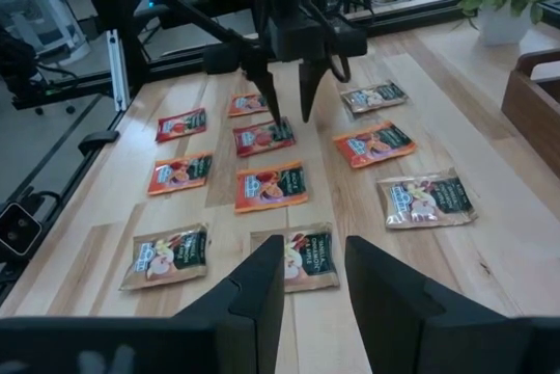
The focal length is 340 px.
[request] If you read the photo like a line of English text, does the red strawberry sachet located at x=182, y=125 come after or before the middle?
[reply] before
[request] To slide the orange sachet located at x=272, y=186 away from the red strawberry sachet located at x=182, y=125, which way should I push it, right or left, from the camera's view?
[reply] right
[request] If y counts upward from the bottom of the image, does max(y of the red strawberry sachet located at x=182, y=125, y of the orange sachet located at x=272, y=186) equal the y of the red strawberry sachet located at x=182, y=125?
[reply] yes
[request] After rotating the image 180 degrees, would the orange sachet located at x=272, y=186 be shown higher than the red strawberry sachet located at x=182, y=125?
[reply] yes
